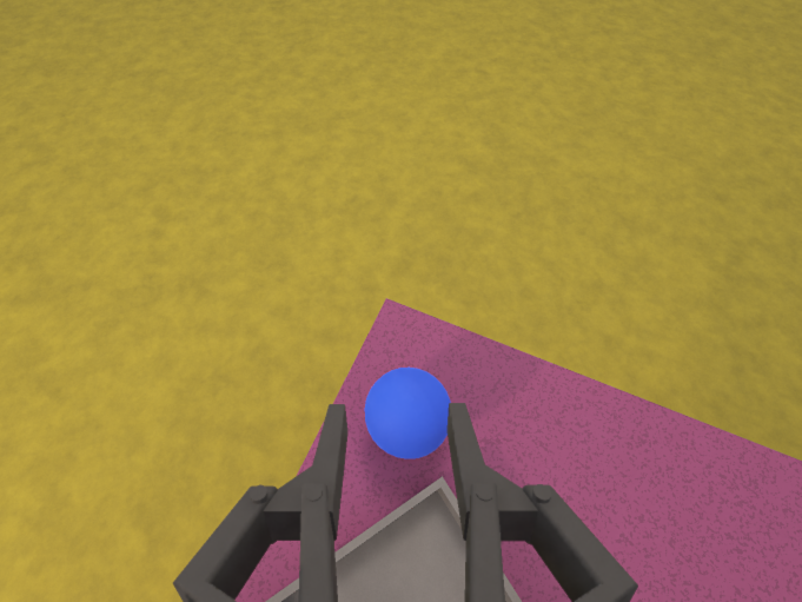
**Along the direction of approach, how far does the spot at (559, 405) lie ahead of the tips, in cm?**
15.6 centimeters

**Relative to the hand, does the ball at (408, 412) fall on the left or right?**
Right

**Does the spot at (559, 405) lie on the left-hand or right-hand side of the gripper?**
Right

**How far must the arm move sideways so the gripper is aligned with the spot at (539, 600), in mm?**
Right: 103 millimeters

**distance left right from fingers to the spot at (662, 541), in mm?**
Right: 199 millimeters

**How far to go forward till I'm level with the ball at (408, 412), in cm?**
10.2 centimeters

